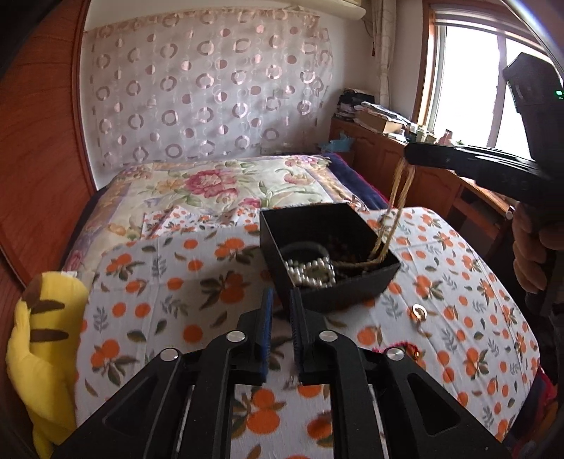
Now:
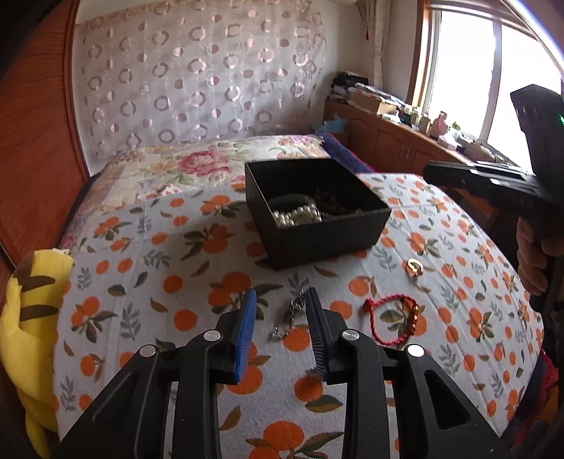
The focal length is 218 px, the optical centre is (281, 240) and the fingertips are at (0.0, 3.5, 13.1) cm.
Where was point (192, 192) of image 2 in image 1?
[205, 233]
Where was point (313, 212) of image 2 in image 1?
[326, 266]
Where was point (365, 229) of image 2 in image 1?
[374, 282]
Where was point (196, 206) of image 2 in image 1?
[210, 249]
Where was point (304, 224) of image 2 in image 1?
[319, 282]
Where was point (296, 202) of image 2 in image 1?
[310, 250]
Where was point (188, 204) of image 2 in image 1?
[202, 247]
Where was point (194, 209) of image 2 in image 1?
[208, 253]
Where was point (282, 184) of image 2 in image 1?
[295, 231]
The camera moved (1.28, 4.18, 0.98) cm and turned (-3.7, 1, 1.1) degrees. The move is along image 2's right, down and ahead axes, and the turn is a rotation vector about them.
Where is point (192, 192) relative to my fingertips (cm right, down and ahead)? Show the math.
In image 1: (205, 233)
Lens distortion: too large to triangulate
Estimated depth ≈ 29.5 cm
Right of the camera ≈ -13.1 cm
Down from the camera ≈ -7.0 cm
From the fingertips = (right, down, depth) − fingertips = (-13.1, -7.0, 29.5) − (0.0, 3.5, 13.1) = (-13.1, -10.5, 16.4) cm
Is that point where the fingertips would close? no
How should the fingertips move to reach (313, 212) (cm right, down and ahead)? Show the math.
In image 1: (326, 266)
Lens distortion: small
Corrected for the turn = (326, 266) rotated by (3.7, -1, -1.1) degrees = (322, 251)
Shift in y = 251 − 212 = 39 px
Pixels from centre = 251 − 240 = 11 px
Depth = (focal length × move down − pixels from centre × move ahead) ÷ shift = (218 × 4.18 − 11 × 0.98) ÷ 39 = (911.24 − 10.78) ÷ 39 = 900.46 ÷ 39 = 23.1 cm
Right of the camera = (x − centre x) × depth ÷ focal length = (313 − 281) × 23.1 ÷ 218 = 3.4 cm
Down from the camera = (y − centre y) × depth ÷ focal length = (212 − 240) × 23.1 ÷ 218 = -3.0 cm
From the fingertips = (right, down, depth) − fingertips = (3.4, -3.0, 23.1) − (0.0, 3.5, 13.1) = (3.4, -6.5, 10.0) cm
Is that point where the fingertips would close? no
